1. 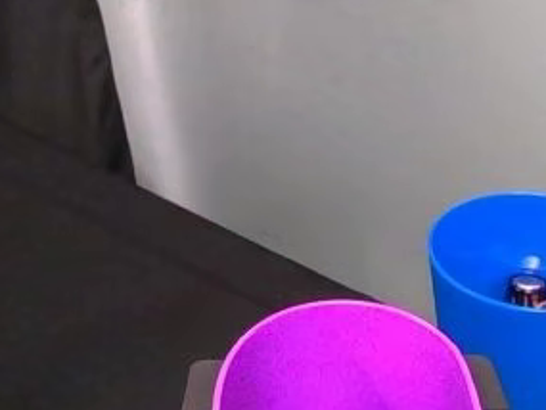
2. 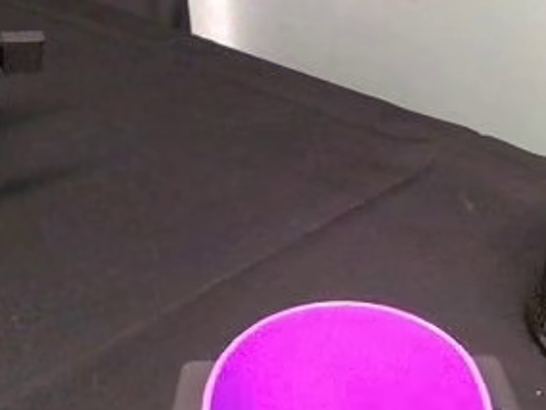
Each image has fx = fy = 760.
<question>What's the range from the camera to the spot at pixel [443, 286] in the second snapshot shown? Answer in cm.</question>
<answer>34.4 cm</answer>
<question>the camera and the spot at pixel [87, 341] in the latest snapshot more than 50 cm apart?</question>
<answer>No</answer>
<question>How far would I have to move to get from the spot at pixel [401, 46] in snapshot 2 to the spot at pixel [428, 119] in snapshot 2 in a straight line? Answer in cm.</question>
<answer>39.6 cm</answer>
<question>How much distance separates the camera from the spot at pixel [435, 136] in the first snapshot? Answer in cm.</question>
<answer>77.0 cm</answer>
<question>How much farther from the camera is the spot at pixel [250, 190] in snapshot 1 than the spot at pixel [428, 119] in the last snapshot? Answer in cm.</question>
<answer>53.4 cm</answer>
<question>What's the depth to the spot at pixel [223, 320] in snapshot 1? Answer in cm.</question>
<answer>48.3 cm</answer>
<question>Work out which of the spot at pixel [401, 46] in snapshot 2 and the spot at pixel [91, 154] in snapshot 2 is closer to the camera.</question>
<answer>The spot at pixel [91, 154] in snapshot 2</answer>
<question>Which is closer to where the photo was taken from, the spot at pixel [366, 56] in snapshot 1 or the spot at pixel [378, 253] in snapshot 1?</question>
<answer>The spot at pixel [366, 56] in snapshot 1</answer>
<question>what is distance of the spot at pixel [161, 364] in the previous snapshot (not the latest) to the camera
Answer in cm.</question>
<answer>45.4 cm</answer>
